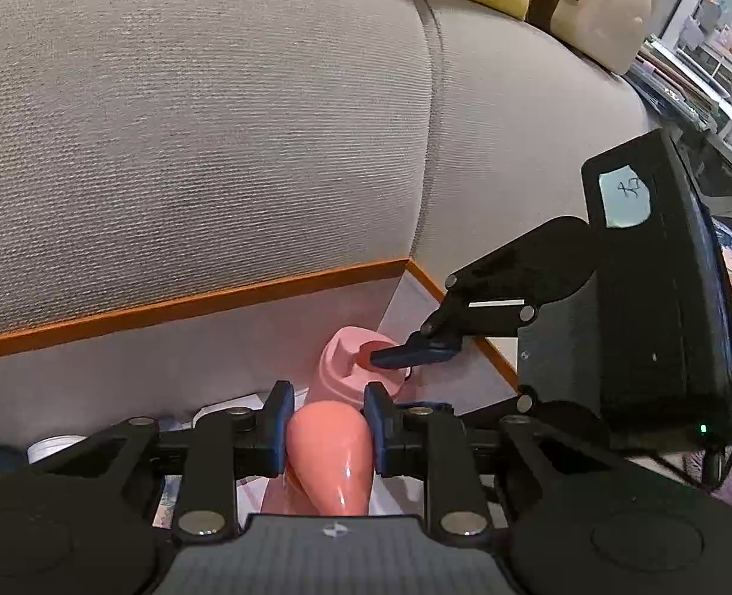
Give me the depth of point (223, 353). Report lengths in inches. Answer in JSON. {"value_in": 9.2}
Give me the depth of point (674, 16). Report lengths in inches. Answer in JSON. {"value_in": 33.9}
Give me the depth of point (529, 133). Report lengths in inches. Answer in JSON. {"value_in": 17.8}
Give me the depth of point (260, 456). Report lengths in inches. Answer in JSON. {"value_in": 3.8}
